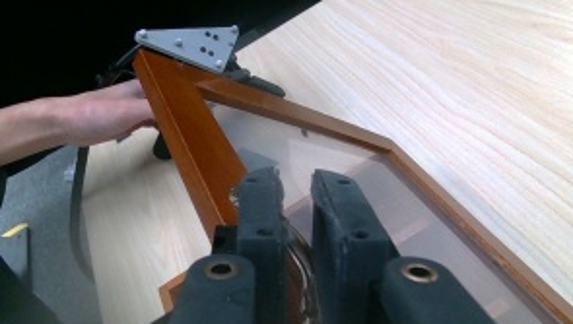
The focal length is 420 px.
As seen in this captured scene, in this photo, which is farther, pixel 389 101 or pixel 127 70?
pixel 389 101

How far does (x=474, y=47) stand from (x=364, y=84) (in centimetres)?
11.1

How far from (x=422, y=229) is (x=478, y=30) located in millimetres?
273

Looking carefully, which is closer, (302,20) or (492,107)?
(492,107)

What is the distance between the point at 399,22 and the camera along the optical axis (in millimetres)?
497

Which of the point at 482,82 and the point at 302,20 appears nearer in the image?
the point at 482,82

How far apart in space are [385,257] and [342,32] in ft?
1.562

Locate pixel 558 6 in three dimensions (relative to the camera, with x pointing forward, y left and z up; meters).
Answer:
(0.435, -0.264, 0.151)

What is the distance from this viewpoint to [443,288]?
0.067 meters

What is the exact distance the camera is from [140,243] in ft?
1.328

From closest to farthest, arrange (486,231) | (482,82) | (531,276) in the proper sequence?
(531,276), (486,231), (482,82)

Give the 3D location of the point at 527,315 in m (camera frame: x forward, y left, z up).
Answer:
(0.231, -0.129, -0.082)

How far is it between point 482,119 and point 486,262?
16.2cm

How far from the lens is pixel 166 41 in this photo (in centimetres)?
33.0

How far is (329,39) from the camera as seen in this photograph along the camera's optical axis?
51.8 centimetres

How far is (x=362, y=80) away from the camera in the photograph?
0.456 m

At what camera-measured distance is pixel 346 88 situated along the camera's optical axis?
0.456m

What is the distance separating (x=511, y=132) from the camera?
36.0 cm

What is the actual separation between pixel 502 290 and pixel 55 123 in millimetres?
374

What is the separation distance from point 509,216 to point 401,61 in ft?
0.673

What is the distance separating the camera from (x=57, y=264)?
4.522 feet

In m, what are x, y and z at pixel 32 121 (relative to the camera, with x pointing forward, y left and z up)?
(0.373, 0.234, 0.038)

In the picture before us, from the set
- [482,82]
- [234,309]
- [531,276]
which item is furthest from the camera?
[482,82]
